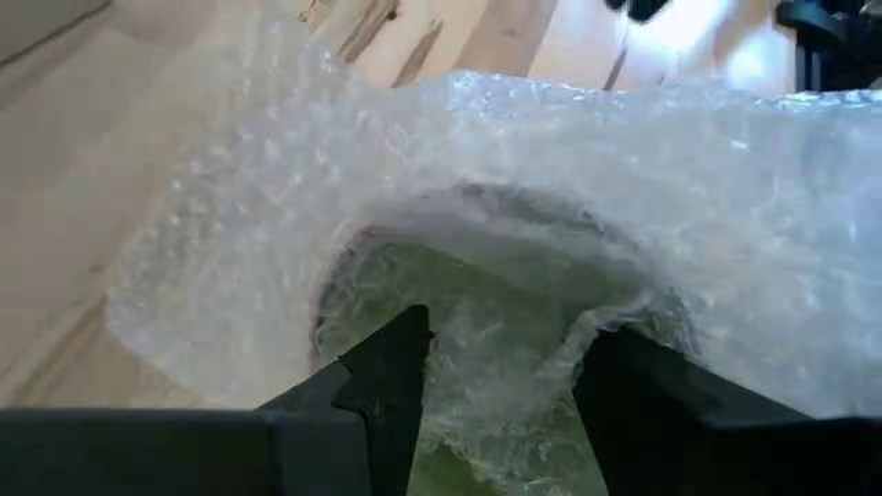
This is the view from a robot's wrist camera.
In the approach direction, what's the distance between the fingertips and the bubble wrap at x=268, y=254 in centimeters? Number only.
9.3
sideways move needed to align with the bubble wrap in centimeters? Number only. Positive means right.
-9.1
